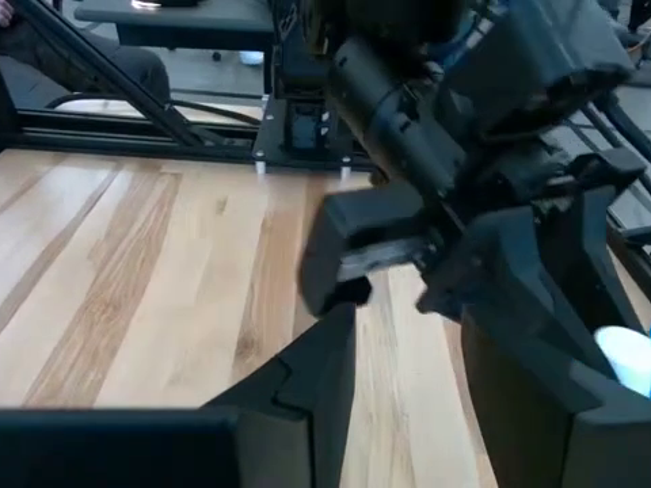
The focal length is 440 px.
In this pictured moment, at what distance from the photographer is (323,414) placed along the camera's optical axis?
0.066 m

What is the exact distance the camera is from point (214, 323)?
1.237 feet

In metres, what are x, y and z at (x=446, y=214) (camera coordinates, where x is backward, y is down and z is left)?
(-0.165, -0.011, -0.047)

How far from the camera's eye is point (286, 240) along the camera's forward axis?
464 mm

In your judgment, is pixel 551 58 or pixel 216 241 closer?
pixel 551 58

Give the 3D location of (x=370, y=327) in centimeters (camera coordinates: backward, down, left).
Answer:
(-38.0, 7.2, -4.0)

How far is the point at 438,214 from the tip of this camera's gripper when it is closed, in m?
0.070

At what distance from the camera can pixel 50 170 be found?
0.540m

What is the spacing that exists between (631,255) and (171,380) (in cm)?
47.6

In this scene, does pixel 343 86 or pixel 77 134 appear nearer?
pixel 343 86

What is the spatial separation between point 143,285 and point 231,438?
1.320 feet

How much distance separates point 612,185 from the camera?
196 millimetres

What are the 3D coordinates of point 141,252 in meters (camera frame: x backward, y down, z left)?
(-0.440, 0.008, 0.175)

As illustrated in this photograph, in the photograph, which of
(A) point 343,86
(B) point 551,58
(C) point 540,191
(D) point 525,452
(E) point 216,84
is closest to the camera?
(D) point 525,452

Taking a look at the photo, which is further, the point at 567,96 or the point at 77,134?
the point at 77,134

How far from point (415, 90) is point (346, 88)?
42mm

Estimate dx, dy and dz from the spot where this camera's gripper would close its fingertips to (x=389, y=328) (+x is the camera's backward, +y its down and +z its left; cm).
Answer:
(-27.2, 5.5, -3.6)

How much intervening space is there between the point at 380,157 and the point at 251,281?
0.236 meters

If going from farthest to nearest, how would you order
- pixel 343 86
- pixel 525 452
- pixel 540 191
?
pixel 343 86 → pixel 540 191 → pixel 525 452

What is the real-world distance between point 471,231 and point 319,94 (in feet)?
1.392

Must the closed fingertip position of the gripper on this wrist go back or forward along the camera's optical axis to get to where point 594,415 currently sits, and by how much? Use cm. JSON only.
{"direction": "back", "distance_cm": 5.4}

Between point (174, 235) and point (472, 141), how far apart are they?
359 millimetres

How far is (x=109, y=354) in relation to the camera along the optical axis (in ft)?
1.147

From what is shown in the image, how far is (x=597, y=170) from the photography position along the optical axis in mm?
190

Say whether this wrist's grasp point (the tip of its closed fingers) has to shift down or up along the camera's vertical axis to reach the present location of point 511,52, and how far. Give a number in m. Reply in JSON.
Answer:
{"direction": "up", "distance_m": 0.088}

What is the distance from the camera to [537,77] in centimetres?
14.5

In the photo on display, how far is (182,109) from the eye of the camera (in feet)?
2.202
